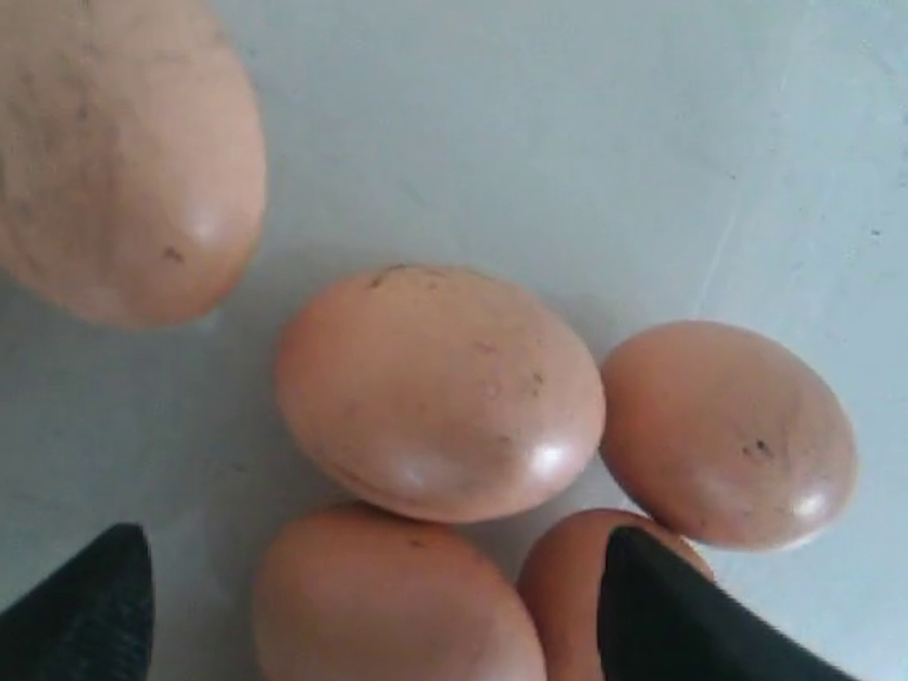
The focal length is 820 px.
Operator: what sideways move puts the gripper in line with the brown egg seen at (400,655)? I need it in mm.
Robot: 2 millimetres to the right.
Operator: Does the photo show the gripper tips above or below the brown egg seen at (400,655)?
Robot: Above.
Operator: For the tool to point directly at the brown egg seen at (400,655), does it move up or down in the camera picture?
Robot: Down.
